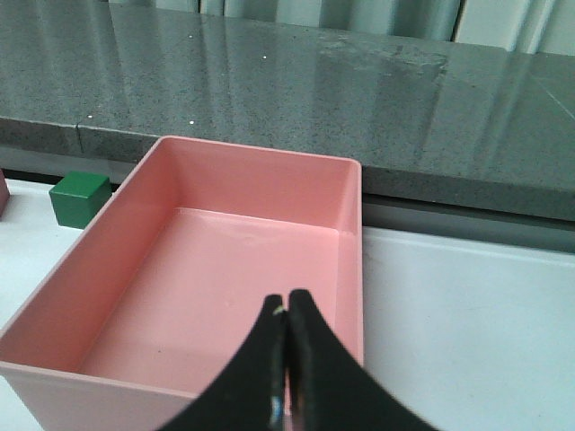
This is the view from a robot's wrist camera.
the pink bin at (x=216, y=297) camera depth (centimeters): 44.7
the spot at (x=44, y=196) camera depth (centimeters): 57.4
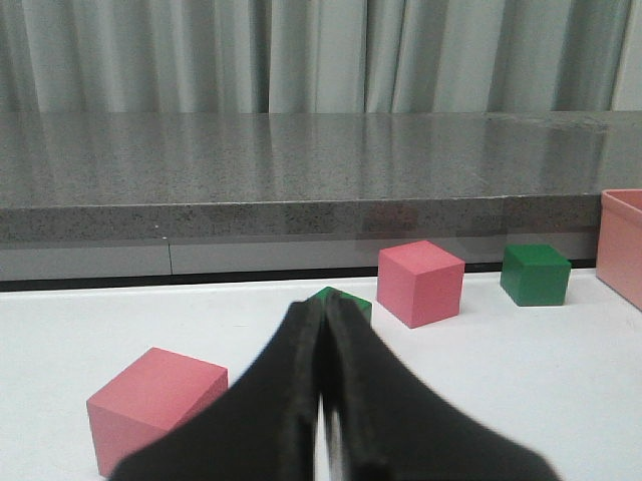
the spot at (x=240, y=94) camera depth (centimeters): 108.1
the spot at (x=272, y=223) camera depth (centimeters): 52.7
